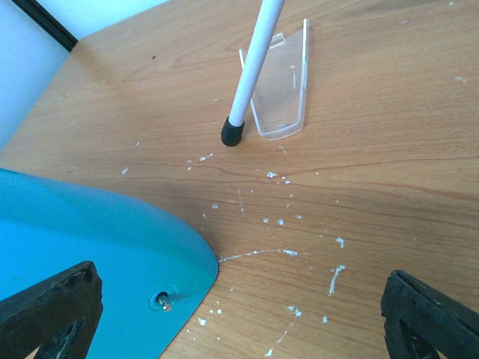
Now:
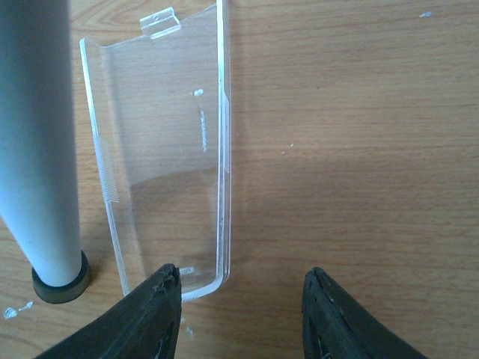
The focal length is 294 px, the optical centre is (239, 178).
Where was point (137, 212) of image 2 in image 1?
[261, 114]
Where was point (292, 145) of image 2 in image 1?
[334, 80]
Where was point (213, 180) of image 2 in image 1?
[297, 98]
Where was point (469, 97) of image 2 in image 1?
[417, 51]
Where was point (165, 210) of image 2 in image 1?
[274, 111]
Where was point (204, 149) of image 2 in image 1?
[294, 87]
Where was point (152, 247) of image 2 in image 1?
[268, 125]
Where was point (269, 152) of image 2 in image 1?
[324, 84]
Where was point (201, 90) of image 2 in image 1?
[294, 65]
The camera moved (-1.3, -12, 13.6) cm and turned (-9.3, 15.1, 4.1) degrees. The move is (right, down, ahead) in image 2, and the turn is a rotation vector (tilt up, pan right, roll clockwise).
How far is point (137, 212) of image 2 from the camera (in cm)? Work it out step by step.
Same point in image 1: (261, 114)
Lens distortion: small
Without the rotation = (261, 114) rotated by (9.3, -15.1, -4.1) degrees = (175, 61)
Disparity in y = 61 - 212 = -151 px
Pixels from centre = 61 - 178 = -117 px
Depth = (focal length * move down - pixels from centre * move ahead) / disparity = (294 * (-12) - (-117) * 13.6) / (-151) = (-3528 - (-1591.2)) / (-151) = -1936.8 / (-151) = 12.8 cm
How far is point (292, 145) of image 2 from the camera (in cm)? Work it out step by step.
Same point in image 1: (334, 80)
Lens distortion: small
Without the rotation = (334, 80) rotated by (9.3, -15.1, -4.1) degrees = (248, 25)
Disparity in y = 25 - 145 = -120 px
Pixels from centre = 25 - 178 = -153 px
Depth = (focal length * move down - pixels from centre * move ahead) / disparity = (294 * (-12) - (-153) * 13.6) / (-120) = (-3528 - (-2080.8)) / (-120) = -1447.2 / (-120) = 12.1 cm
